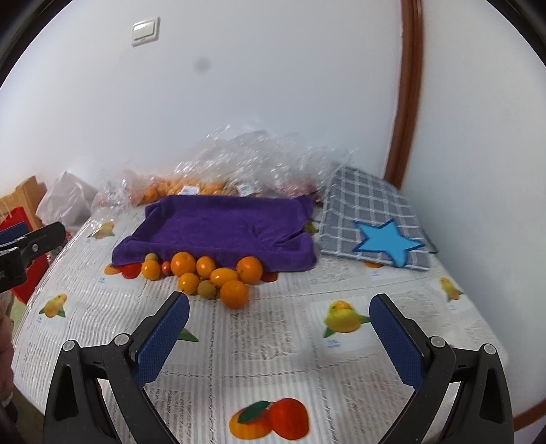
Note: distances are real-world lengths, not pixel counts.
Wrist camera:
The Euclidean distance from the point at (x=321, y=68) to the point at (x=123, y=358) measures 698 millimetres.
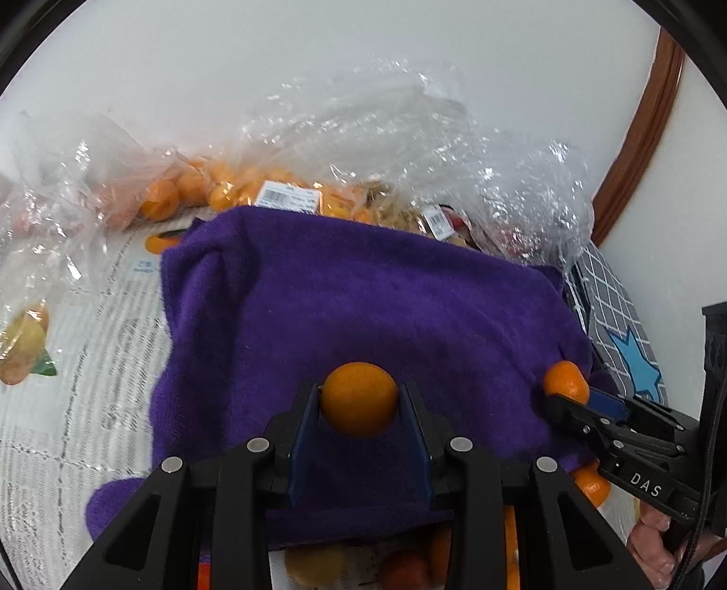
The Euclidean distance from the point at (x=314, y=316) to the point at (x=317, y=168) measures 169 millimetres.
